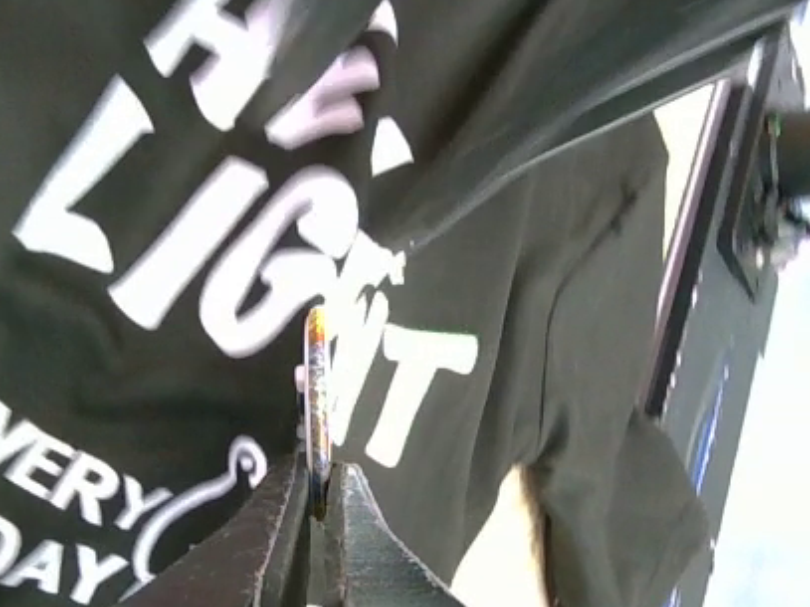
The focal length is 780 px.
Operator: To group a napkin with the white lettering, which side of the photo, left or right, should it be placed on?
Robot: left
Operator: Suppose the white lettering gets nudged to the right in the picture; would it end up more centred?
Robot: yes
